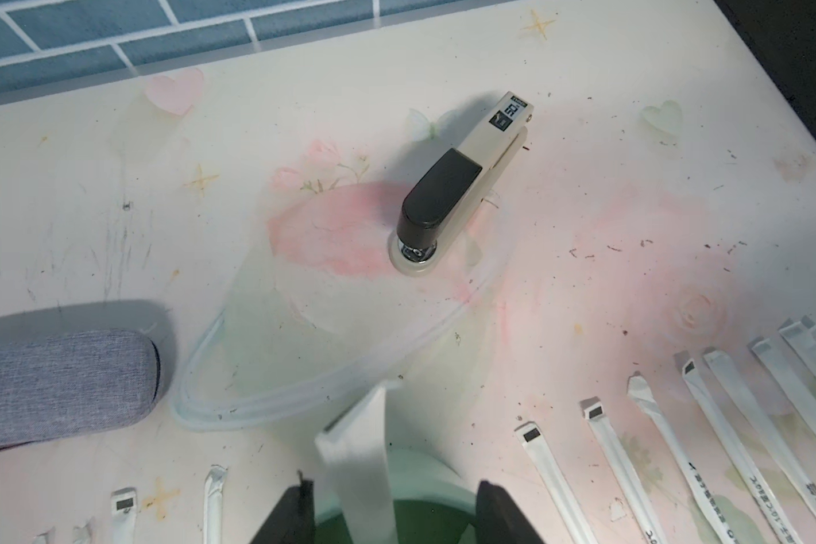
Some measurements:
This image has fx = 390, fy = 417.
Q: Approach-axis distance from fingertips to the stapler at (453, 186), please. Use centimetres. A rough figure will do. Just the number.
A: 18
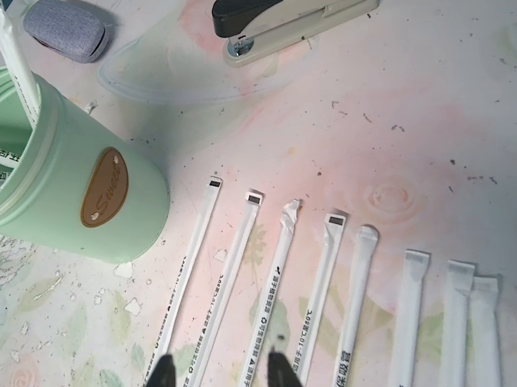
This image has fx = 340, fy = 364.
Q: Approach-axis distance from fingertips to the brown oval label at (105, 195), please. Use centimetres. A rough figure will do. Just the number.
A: 15
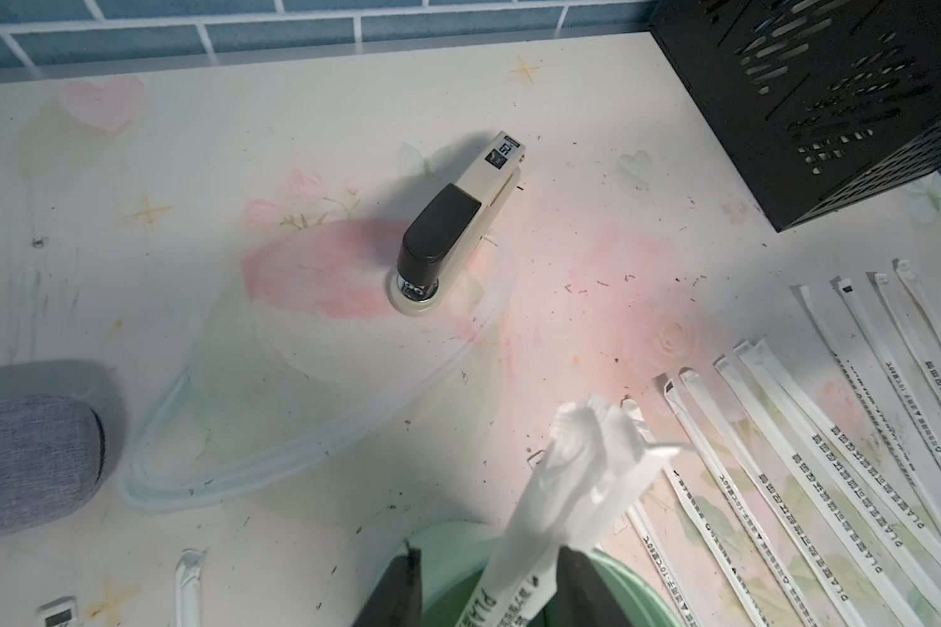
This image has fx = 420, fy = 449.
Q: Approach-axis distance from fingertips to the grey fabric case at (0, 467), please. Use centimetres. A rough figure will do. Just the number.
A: 8
